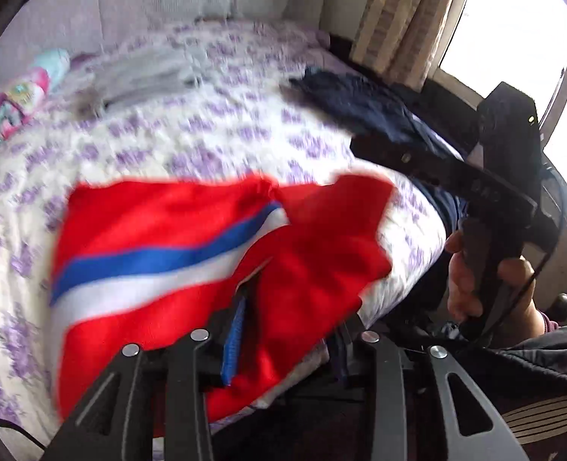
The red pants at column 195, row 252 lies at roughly 6 inches from the camera.
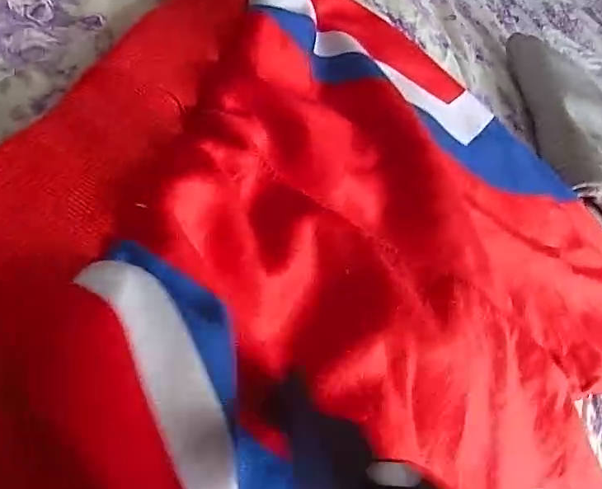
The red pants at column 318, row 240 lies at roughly 5 inches from the camera.
